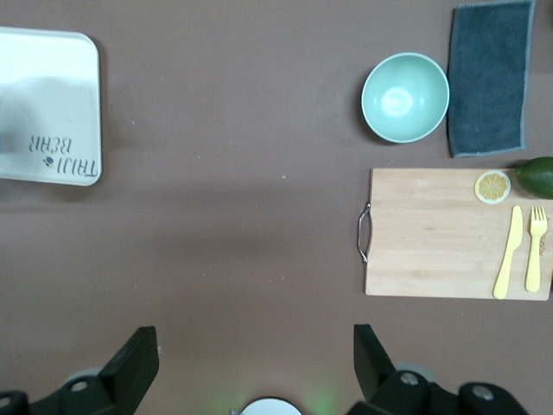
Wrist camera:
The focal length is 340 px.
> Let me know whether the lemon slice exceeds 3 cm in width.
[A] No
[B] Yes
B
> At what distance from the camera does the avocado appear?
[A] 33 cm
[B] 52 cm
B
